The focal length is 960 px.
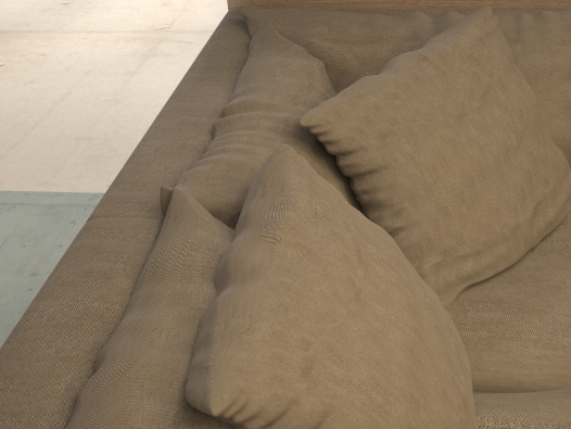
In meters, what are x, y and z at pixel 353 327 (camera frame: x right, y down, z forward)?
(0.08, 0.12, 1.08)

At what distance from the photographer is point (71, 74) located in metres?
3.32

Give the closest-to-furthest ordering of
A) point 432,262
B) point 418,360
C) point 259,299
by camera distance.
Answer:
1. point 259,299
2. point 418,360
3. point 432,262

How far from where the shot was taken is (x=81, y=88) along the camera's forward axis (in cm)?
322

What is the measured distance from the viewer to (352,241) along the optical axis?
3.87 ft

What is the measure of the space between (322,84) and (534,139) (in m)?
0.36

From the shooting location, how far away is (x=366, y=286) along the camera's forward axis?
1139 millimetres

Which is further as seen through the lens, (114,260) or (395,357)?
(114,260)

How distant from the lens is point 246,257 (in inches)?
43.5

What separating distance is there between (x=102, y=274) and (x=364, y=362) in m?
0.35

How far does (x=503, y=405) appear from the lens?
128cm

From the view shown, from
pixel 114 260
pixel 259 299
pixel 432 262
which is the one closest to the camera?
pixel 259 299

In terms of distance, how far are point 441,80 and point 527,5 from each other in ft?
1.66

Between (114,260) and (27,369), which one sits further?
(114,260)

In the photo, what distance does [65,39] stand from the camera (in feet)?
11.8

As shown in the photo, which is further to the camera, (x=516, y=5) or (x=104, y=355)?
(x=516, y=5)

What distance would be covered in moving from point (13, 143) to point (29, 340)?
1.91 meters

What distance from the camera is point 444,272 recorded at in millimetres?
1447

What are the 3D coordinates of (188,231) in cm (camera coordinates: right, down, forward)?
(-12, 2, 121)

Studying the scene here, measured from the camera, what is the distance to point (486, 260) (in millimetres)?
1473

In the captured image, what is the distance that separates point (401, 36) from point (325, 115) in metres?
0.39

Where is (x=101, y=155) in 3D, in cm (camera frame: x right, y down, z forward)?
(-53, -17, 280)

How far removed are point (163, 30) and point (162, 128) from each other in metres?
2.16
